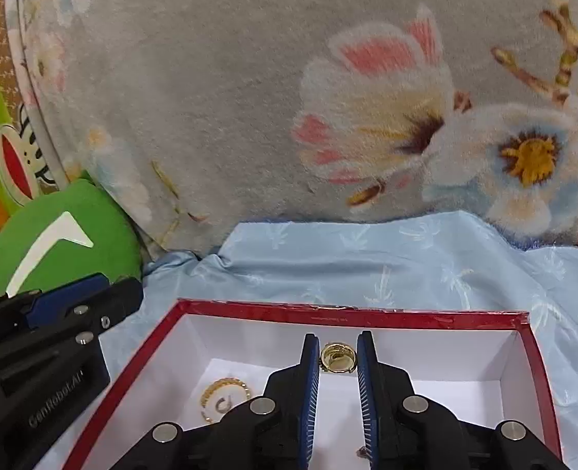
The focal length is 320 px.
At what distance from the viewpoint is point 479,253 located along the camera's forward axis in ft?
0.96

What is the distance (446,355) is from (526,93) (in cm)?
25.6

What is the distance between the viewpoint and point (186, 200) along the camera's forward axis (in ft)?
1.54

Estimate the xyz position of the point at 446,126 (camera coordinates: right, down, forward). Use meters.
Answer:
(0.152, -0.113, 0.278)

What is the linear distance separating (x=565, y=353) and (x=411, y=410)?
0.26 metres

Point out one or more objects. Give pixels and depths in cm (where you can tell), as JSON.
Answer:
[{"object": "gold twisted bangle", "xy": [224, 396]}, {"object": "gold ring", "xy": [337, 356]}, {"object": "red-rimmed white box", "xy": [539, 373], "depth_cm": 14.7}]

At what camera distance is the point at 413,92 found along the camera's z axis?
268 millimetres

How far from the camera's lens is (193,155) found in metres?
0.41

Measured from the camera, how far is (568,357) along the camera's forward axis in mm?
191

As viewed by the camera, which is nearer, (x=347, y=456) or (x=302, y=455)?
(x=302, y=455)

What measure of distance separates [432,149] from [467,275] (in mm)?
139

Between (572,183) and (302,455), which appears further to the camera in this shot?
(572,183)

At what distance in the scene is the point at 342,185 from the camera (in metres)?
0.37

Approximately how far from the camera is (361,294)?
0.34 meters

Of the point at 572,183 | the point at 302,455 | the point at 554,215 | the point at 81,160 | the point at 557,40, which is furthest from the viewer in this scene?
the point at 81,160

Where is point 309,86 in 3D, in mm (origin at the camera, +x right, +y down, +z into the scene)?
(16, -152, 304)

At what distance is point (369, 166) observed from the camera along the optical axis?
0.34 meters

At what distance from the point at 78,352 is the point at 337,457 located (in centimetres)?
22.6
